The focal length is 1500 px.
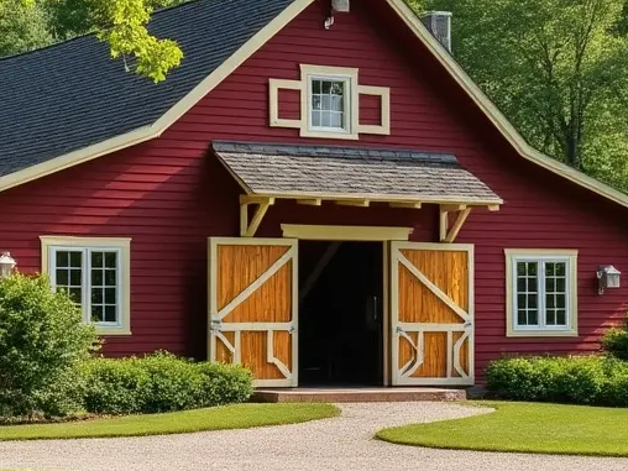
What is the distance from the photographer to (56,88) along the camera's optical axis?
85.1 ft

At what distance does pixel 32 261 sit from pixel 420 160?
6.48 metres

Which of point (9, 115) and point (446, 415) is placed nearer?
point (446, 415)

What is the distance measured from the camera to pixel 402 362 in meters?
23.0

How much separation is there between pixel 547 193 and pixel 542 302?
1.80 meters

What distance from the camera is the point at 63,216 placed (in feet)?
68.3

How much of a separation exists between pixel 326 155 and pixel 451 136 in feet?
7.82

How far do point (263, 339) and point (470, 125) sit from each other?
5.12 meters

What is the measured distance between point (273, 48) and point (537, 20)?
19681 millimetres

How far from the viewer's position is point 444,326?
76.7ft

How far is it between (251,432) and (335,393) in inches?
165

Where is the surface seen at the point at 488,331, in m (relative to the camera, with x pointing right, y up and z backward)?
(2.80, -1.54, -24.16)

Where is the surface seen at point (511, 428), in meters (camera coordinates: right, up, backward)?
(2.29, -2.24, -17.60)

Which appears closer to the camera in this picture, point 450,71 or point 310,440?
point 310,440

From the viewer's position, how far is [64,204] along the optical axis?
2083cm

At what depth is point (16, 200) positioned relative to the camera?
67.2 ft

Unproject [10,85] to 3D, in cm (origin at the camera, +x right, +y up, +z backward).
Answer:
(-573, 282, -2830)

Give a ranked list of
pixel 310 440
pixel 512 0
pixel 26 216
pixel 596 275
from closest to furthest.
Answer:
pixel 310 440
pixel 26 216
pixel 596 275
pixel 512 0

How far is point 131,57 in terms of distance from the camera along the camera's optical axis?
24316 mm

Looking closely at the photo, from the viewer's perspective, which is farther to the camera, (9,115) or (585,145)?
(585,145)

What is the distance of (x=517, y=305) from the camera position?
2453 cm

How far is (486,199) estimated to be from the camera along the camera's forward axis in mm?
22594

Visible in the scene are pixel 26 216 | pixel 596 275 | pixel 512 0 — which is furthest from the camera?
pixel 512 0
